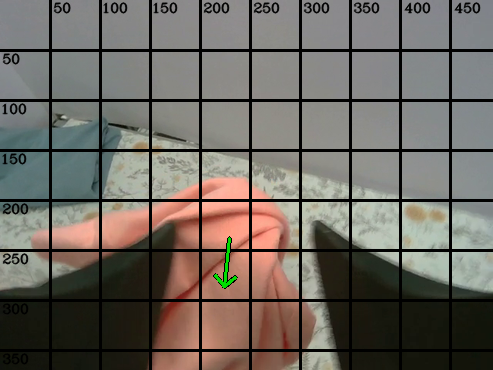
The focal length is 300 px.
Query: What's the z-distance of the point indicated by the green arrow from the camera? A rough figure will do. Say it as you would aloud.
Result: Thirteen centimetres
